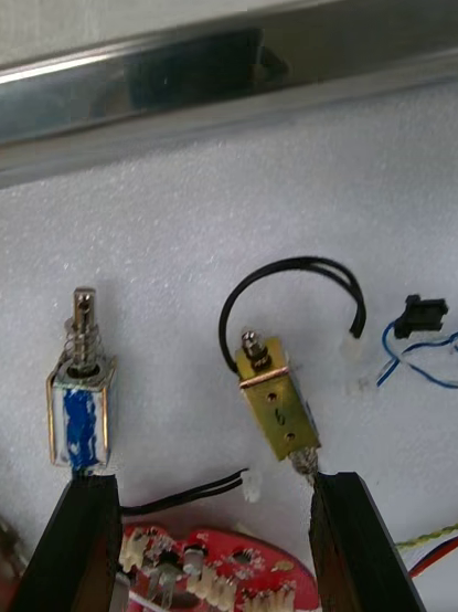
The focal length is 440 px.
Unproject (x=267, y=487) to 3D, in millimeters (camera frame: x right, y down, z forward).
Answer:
(13, 62, 153)

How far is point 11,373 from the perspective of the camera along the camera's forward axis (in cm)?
12.4

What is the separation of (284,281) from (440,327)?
0.045 m

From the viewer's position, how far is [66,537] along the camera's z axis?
8.5 cm

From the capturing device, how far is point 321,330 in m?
0.125

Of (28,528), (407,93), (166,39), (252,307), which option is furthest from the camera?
(28,528)

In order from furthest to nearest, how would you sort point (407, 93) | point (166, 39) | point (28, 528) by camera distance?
point (28, 528), point (407, 93), point (166, 39)

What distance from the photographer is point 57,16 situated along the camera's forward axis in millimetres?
86

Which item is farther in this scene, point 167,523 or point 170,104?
point 167,523

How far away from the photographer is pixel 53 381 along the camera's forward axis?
113 mm

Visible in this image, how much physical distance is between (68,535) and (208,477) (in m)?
0.068

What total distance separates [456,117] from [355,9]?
0.048 meters

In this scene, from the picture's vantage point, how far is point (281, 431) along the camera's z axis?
0.420ft

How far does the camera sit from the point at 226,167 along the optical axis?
10.2 cm

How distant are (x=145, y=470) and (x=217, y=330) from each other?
57 mm

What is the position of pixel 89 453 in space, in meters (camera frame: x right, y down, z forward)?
(-0.038, 0.040, 0.120)

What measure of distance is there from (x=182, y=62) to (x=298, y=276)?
0.064 m

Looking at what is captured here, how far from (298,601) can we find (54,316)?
0.439 ft

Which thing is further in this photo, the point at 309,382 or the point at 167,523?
the point at 167,523

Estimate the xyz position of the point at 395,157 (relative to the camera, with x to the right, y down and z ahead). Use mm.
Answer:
(40, -36, 104)

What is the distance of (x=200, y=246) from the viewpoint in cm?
11.1

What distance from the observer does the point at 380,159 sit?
104 millimetres

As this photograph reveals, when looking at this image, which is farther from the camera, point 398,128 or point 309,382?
point 309,382
